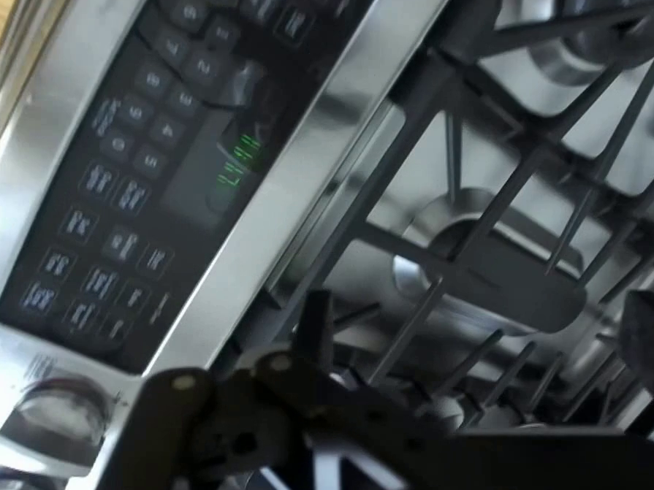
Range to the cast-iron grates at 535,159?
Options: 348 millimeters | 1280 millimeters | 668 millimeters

348 millimeters

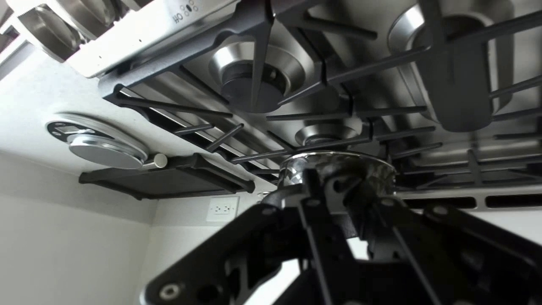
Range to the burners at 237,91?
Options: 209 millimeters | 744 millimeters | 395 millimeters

395 millimeters

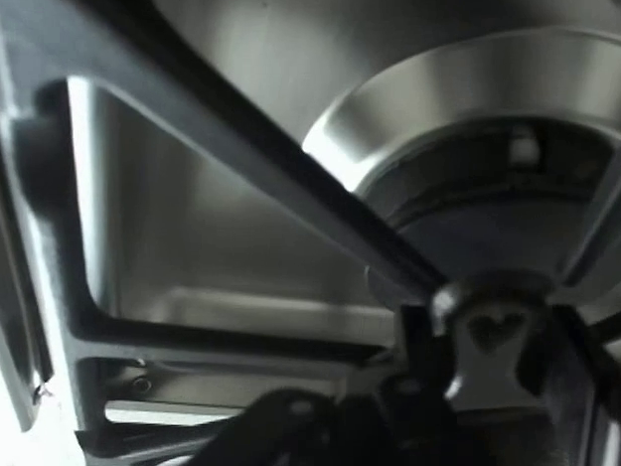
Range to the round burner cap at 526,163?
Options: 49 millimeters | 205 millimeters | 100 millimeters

205 millimeters

